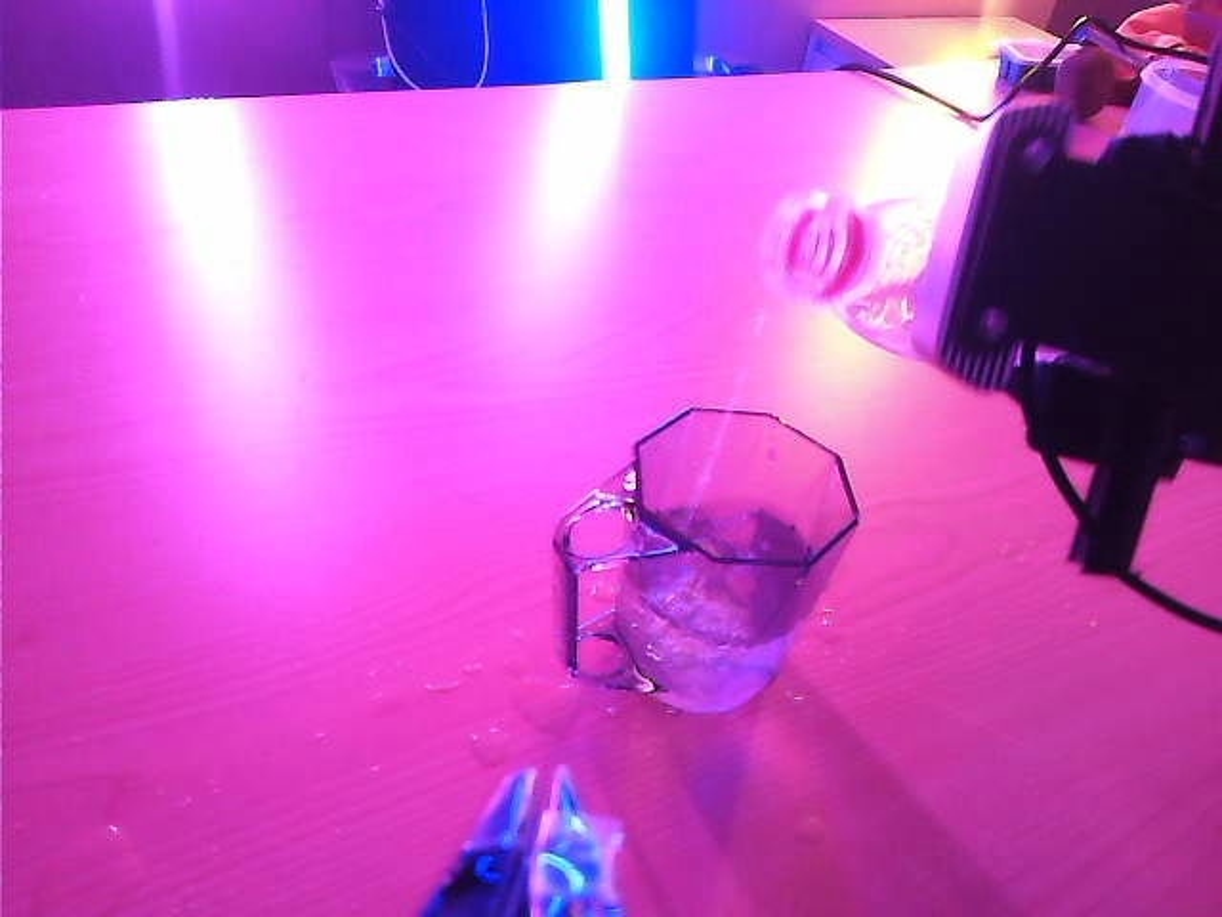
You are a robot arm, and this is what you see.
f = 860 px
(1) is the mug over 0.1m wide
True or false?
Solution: False.
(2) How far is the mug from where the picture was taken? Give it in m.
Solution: Depth: 0.284m.
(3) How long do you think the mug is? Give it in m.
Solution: Approximately 0.121m.
